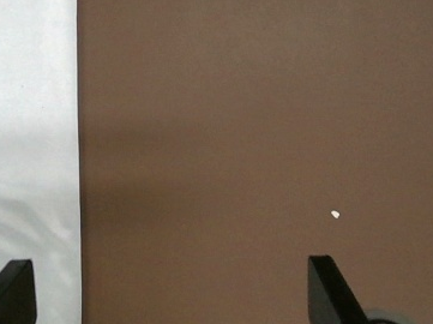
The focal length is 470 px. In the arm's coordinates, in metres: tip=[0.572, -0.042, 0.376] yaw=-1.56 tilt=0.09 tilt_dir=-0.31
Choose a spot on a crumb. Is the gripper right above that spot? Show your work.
Crumb: at (335, 214)
Spot straight below the gripper: (182, 136)
Gap right in the image ≈ 0.182 m
Gap up in the image ≈ -0.098 m
Image right, in the arm's axes = (cos(yaw), sin(yaw)) = (cos(-1.56), sin(-1.56)) = (0.011, -1.000)
Image up, in the arm's axes = (-sin(yaw), cos(yaw)) = (1.000, 0.011)
Move = gap right × image right + gap up × image up = 0.182 × (0.011, -1.000) + (-0.098) × (1.000, 0.011) = (-0.096, -0.183) m
Target = tip + move = (0.572, -0.042) + (-0.096, -0.183) = (0.476, -0.225) m
Length of the move = √((-0.096)² + (-0.183)²) = 0.207 m
Lined up (within 0.02 m)? 0.207 ≥ 0.02, so no
